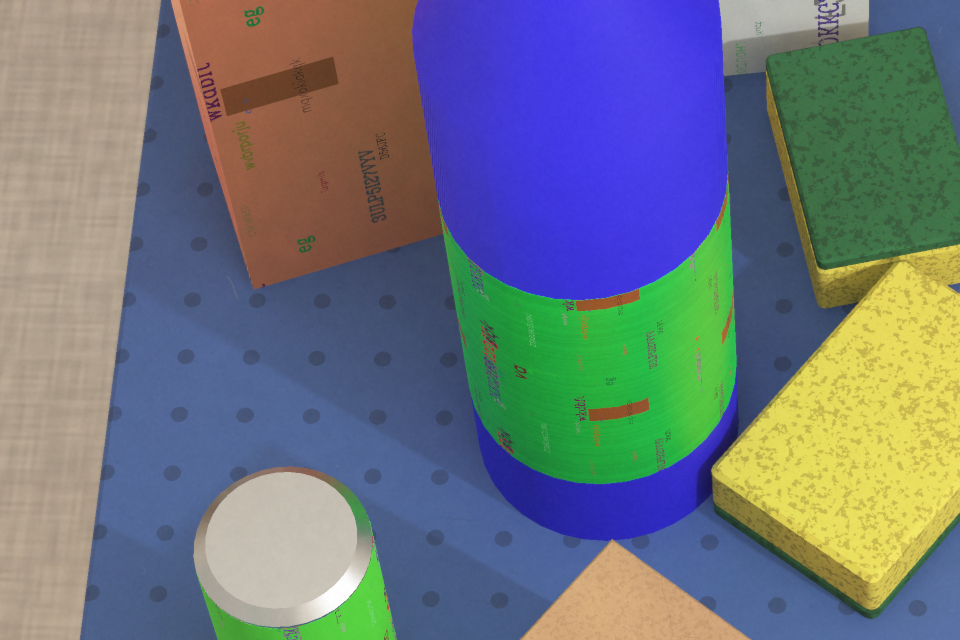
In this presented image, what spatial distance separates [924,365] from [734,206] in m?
0.11

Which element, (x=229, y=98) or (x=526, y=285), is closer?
(x=526, y=285)

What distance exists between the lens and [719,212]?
3.652 ft

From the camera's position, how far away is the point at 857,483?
3.956 ft

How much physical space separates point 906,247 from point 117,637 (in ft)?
0.96

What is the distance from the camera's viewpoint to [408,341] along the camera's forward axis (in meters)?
1.28

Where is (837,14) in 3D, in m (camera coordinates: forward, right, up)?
(1.298, 0.124, 0.106)

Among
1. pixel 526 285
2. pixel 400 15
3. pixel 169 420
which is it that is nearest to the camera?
pixel 526 285

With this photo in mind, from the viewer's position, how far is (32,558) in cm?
221.2

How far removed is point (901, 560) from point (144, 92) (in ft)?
4.10

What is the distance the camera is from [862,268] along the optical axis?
1.25 m

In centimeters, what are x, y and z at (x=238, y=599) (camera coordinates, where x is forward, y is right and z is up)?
(108.5, -7.0, -8.1)

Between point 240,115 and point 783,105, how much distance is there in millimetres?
195

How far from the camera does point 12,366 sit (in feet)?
7.49

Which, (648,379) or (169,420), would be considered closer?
(648,379)

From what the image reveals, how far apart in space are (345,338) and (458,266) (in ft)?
0.53

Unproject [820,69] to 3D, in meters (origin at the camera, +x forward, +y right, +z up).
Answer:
(1.286, 0.117, 0.086)

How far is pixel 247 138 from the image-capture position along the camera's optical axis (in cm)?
121.9

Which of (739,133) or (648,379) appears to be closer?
(648,379)

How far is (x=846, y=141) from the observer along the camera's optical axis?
1.27 m

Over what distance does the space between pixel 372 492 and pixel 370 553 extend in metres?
0.16

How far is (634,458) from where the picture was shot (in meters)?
1.19

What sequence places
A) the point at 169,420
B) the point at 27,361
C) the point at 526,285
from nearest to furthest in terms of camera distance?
the point at 526,285, the point at 169,420, the point at 27,361
